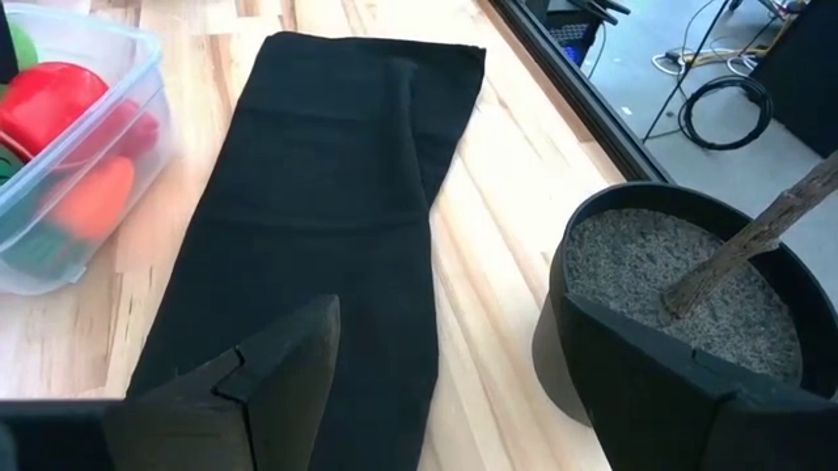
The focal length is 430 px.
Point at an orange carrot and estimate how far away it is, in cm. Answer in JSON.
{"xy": [85, 213], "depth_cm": 24.4}
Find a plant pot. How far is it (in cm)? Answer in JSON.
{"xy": [671, 200], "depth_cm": 22.2}
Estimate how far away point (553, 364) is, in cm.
22.8
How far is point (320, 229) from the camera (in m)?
0.288
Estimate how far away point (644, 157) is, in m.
0.359
